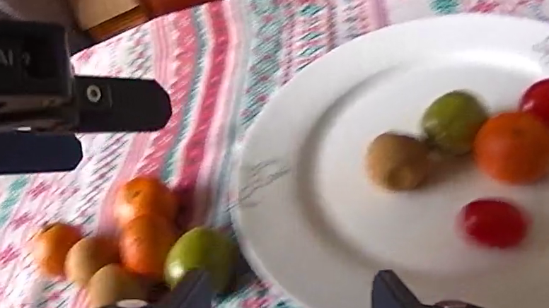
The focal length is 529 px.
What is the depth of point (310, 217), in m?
0.232
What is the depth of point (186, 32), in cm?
39.5
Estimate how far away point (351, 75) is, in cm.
29.4
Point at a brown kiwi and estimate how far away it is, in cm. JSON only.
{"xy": [397, 161], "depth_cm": 21.7}
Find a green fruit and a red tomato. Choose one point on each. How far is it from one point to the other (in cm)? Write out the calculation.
Green fruit: at (452, 120), depth ≈ 22.1 cm
Red tomato: at (542, 96), depth ≈ 22.0 cm
Gap in the image plane ≈ 4.7 cm
Depth gap = 22.1 - 22.0 = 0.1 cm
Distance = √(gap in the image plane² + depth gap²) = √(4.7² + 0.1²) = 4.7 cm
